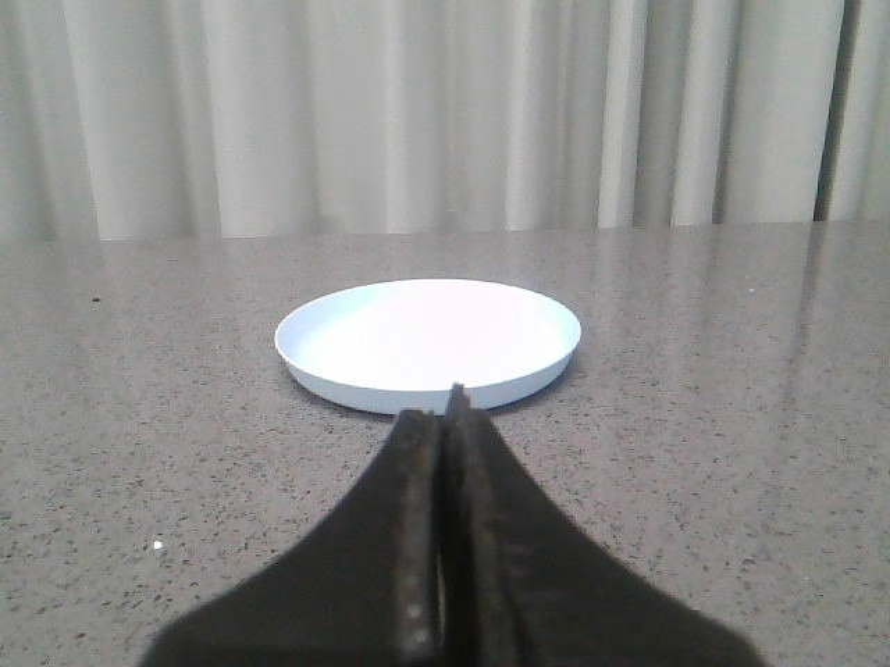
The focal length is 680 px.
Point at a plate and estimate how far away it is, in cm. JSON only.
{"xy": [427, 342], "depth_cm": 44.4}
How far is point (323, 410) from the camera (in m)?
0.36
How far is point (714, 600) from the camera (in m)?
0.23
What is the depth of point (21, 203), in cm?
72.7
